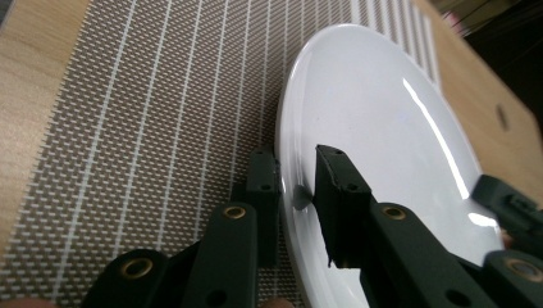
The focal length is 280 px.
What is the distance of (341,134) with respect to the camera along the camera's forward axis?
0.533 ft

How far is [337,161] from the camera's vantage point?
0.089 m

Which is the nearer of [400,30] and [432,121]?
[432,121]

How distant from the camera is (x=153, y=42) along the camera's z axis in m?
0.110

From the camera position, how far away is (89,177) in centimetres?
8.7

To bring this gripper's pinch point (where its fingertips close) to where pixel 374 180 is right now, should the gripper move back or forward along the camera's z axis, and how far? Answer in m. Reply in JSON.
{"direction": "forward", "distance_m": 0.059}

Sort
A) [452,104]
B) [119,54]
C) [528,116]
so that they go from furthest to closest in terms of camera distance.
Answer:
[528,116] > [452,104] > [119,54]

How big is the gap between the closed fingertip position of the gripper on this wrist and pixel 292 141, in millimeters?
15

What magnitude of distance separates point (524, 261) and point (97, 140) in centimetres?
11.7

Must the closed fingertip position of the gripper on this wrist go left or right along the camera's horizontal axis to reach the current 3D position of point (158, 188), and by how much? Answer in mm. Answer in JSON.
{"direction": "left", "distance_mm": 50}

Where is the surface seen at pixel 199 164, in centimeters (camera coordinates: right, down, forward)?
(-2.9, 0.4, 11.0)

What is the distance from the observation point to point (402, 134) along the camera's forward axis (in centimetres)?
20.1

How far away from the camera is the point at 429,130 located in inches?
8.53

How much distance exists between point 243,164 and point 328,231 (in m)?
0.053

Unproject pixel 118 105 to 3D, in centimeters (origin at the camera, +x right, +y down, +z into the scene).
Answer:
(-5.4, -1.7, 9.7)

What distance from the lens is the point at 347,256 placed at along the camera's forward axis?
0.078 metres

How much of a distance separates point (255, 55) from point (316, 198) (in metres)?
0.083

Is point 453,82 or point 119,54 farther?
point 453,82

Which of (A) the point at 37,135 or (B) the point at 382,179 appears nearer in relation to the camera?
(A) the point at 37,135

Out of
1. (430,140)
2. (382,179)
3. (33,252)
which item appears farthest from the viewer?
(430,140)

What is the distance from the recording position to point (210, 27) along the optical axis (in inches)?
5.05

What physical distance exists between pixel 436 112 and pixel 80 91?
0.760 feet

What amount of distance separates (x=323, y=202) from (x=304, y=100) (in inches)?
2.61

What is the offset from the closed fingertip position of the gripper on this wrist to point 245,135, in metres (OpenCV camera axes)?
(-0.022, -0.016, 0.013)

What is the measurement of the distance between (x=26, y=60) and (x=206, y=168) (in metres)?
0.066

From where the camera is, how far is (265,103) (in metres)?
0.138

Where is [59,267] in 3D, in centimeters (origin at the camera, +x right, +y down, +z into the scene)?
(-6.0, 3.2, 7.8)
